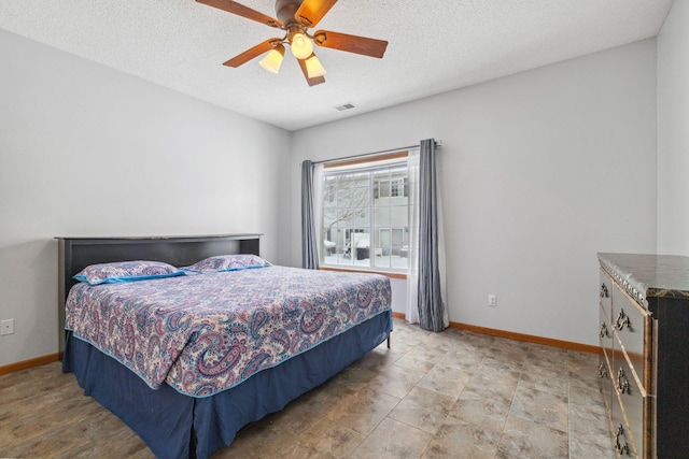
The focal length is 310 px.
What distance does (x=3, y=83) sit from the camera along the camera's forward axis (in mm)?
2406

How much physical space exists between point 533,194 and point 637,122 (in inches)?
36.7

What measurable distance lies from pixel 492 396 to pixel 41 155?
3.99 meters

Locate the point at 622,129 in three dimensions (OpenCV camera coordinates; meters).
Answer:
(2.39, -0.86, 2.63)

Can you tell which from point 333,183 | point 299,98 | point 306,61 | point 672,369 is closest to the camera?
point 672,369

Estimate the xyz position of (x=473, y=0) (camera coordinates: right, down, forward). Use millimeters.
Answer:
(878, -1565, 2092)

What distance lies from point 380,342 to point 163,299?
180cm

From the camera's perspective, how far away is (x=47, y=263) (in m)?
2.61

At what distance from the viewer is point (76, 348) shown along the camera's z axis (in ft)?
7.59

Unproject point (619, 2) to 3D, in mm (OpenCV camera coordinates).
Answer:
(1916, -1582, 2135)

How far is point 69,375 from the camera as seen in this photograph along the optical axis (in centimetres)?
239

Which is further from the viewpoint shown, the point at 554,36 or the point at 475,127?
the point at 475,127

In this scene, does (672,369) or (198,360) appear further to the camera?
(198,360)

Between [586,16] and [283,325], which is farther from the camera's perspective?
[586,16]

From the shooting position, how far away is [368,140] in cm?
413

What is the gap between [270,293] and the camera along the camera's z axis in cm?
208

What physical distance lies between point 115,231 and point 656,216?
4.82m

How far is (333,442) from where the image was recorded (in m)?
1.63

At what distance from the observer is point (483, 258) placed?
3301 millimetres

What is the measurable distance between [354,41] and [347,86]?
4.57 ft

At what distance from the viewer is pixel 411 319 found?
12.0ft

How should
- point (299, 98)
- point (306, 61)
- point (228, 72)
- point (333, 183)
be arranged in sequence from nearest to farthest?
point (306, 61)
point (228, 72)
point (299, 98)
point (333, 183)

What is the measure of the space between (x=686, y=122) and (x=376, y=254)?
3.03 metres
